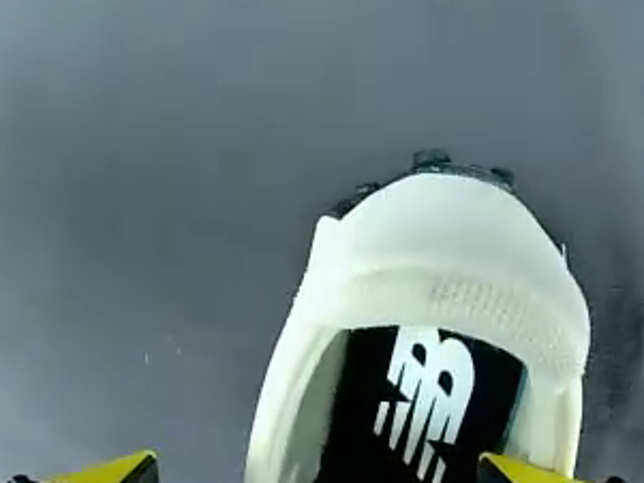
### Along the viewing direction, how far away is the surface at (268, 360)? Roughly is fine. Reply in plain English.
The camera is separated from the surface at (268, 360) by 18 centimetres.

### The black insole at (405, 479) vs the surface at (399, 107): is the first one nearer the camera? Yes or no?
yes

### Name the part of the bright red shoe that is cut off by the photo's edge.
The shoe is white, not red; its front is cut off.

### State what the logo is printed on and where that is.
On the insole, inside the shoe

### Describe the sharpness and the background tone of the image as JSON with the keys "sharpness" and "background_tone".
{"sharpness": "somewhat soft", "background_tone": "gray"}

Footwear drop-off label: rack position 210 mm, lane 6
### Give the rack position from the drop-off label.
210 mm

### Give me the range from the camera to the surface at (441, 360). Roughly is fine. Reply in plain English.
The camera depth at the surface at (441, 360) is 13 centimetres.

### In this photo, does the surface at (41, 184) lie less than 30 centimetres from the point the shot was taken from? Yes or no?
yes

